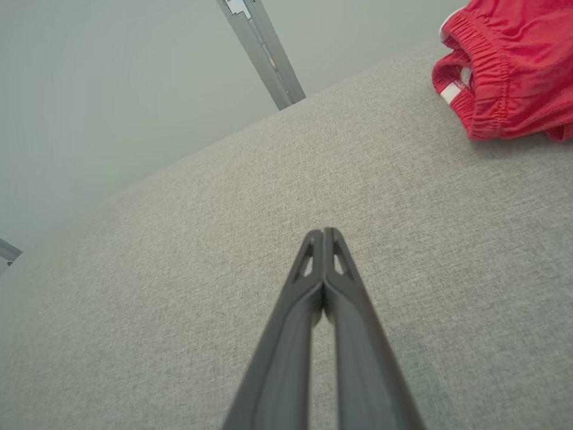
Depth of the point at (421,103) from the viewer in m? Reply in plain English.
The point at (421,103) has a depth from the camera of 0.250 metres.

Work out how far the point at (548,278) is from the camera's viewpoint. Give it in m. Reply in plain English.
Measured from the camera, the point at (548,278) is 0.125 metres away.

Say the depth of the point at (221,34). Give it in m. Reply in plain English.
Relative to the camera, the point at (221,34) sits at a depth of 0.622 metres.

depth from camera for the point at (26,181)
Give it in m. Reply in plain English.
The point at (26,181) appears at a camera distance of 0.841 metres.

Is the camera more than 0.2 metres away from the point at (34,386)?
yes

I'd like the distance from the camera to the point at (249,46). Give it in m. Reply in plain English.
In camera coordinates, the point at (249,46) has a depth of 0.637 metres.

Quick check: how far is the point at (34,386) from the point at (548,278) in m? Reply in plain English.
The vector from the point at (34,386) to the point at (548,278) has a length of 0.378 metres.

